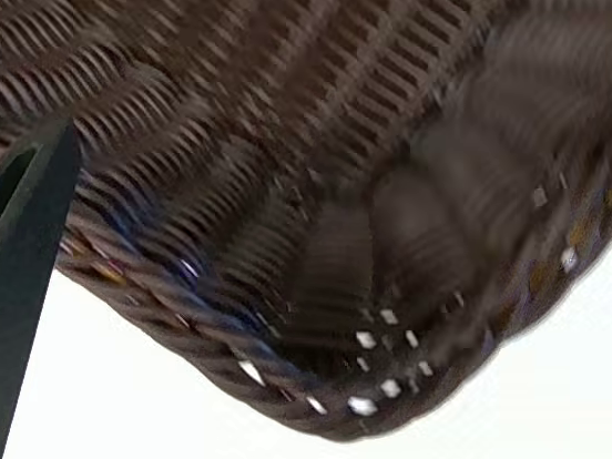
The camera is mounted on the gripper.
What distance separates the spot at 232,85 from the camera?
About 26.4 centimetres
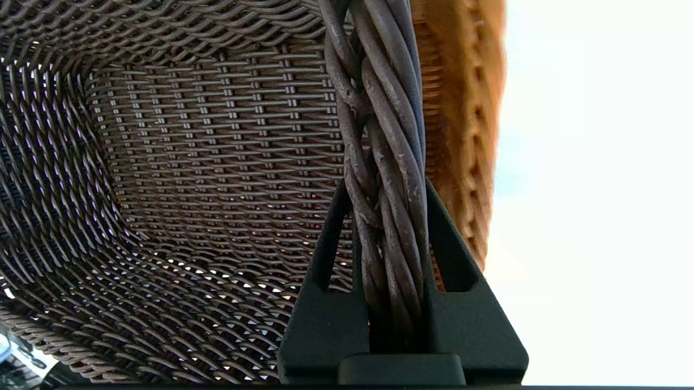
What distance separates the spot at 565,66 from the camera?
About 26.4 centimetres
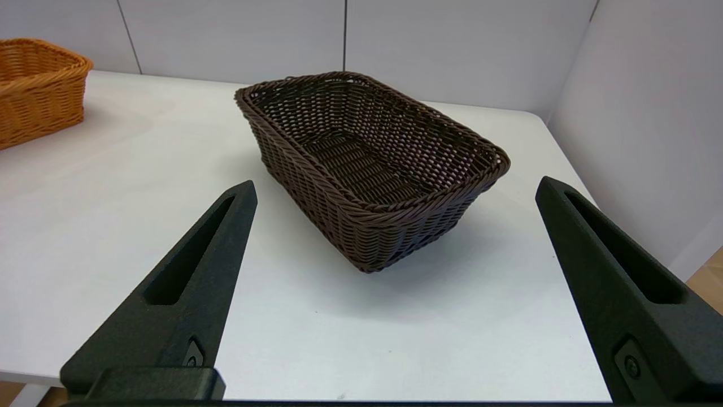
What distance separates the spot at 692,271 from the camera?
About 39.2 centimetres
